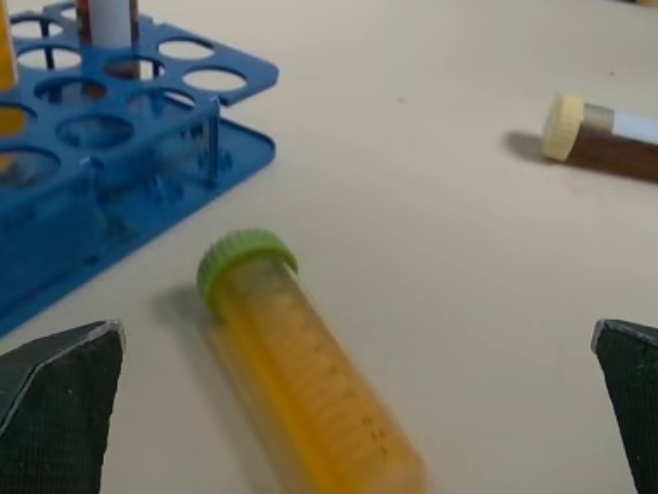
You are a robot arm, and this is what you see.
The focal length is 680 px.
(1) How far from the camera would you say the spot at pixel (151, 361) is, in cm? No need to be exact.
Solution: 21
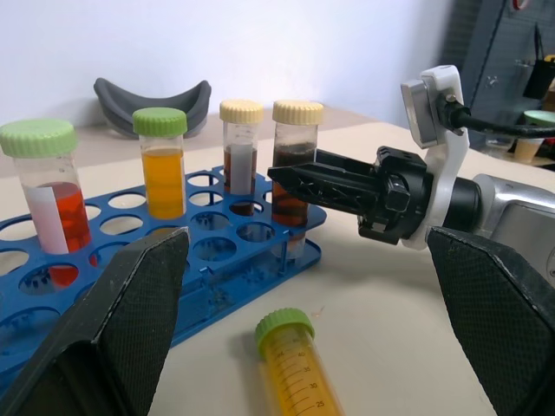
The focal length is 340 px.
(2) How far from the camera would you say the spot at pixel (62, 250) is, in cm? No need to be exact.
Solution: 21
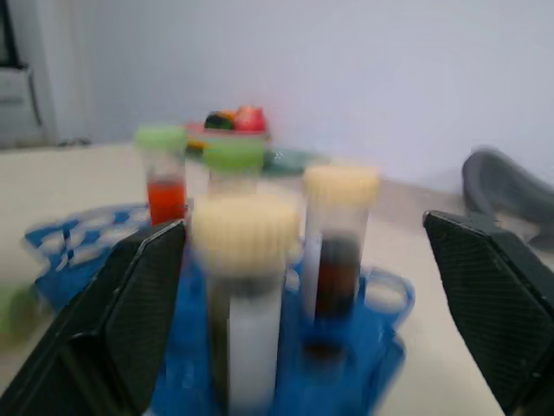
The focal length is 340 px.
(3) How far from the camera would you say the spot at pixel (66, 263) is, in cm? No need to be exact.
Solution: 22
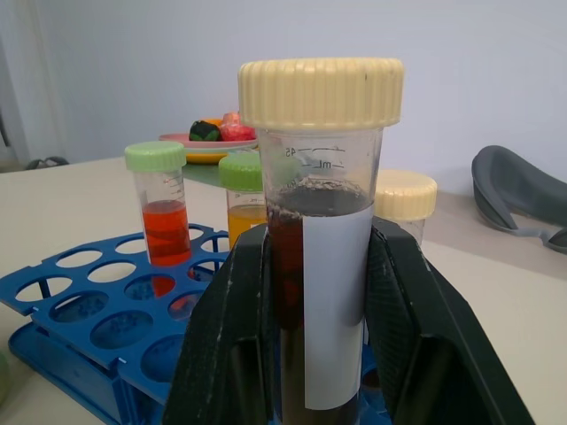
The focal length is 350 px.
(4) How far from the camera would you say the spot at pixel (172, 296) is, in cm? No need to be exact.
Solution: 19
